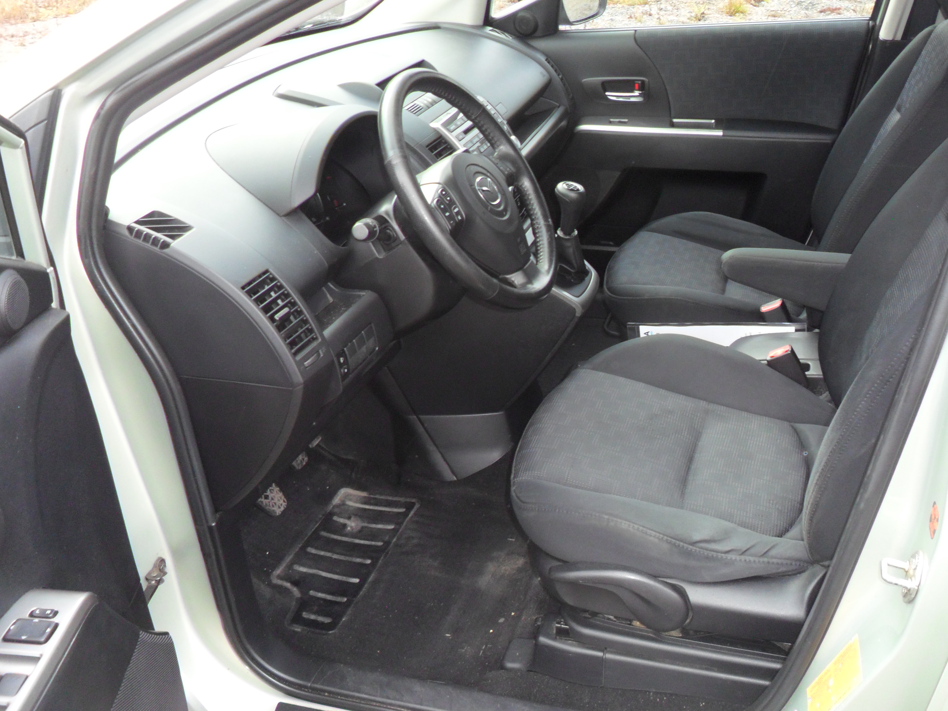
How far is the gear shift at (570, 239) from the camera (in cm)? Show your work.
Edge pixels: (569, 180), (571, 283)
Actual span ≈ 19.3 cm
Apparent span = √((571 − 569)² + (283 − 180)²) = 103 px
Focal length ≈ 910 px
Distance = focal length × actual span / apparent span = 910 × 19.3 / 103 = 170.5 cm
